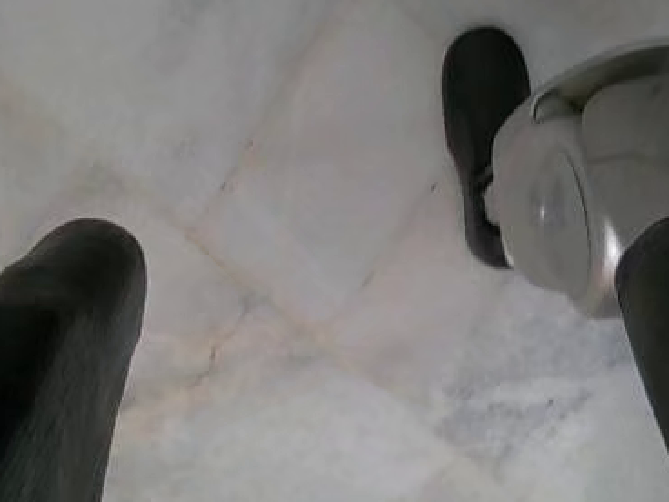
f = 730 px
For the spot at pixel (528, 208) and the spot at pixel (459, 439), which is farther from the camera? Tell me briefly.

It would be the spot at pixel (459, 439).

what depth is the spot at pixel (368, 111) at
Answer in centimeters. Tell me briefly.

That's 57.6 cm.

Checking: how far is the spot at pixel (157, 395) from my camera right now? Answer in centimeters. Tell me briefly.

63.7 cm, roughly.

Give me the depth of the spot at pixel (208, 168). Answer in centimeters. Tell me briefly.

The depth is 59.1 cm.

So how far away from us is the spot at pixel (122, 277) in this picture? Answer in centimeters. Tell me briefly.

Around 9.2 cm.

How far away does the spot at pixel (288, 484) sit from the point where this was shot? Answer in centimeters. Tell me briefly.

It's roughly 65.1 cm from the lens.

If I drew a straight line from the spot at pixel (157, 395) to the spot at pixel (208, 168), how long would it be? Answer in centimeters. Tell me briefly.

Just about 20.5 cm.

